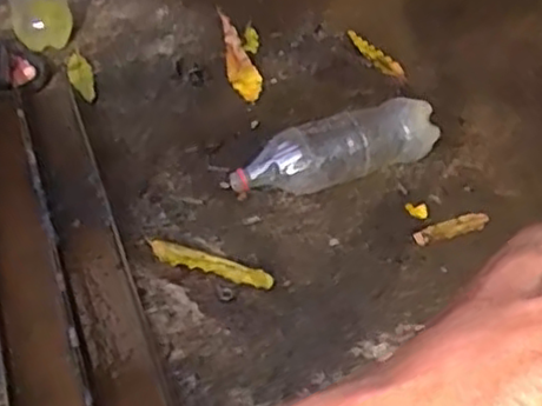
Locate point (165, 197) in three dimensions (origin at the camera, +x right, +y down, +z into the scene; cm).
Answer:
(-13.8, -1.0, 108.1)

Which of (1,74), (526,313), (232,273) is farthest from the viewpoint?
(1,74)

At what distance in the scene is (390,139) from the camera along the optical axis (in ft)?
3.558

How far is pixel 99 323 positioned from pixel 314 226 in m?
0.296

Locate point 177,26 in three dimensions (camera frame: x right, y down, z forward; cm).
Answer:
(-15.3, -29.7, 132.8)

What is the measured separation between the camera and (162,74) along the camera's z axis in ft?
4.127

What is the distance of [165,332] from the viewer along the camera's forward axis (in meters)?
0.925

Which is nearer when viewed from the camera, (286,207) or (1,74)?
(286,207)

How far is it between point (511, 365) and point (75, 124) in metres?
0.931

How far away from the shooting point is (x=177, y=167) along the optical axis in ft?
3.664

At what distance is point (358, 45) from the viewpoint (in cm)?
129.3

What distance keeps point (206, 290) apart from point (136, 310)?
0.085m

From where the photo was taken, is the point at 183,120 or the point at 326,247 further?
the point at 183,120

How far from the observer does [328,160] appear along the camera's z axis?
1.039 metres

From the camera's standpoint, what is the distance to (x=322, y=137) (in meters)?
1.045

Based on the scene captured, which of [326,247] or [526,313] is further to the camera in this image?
[326,247]

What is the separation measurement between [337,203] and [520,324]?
2.716 ft

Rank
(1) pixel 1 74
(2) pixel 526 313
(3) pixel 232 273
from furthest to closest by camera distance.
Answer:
(1) pixel 1 74 > (3) pixel 232 273 > (2) pixel 526 313

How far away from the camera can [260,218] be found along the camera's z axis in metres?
1.049

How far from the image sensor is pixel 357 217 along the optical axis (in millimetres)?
1057

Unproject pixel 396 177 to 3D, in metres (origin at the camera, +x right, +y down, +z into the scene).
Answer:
(0.178, -0.037, 1.101)

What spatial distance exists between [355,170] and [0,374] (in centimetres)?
49.4

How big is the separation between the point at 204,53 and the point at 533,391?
1111 mm
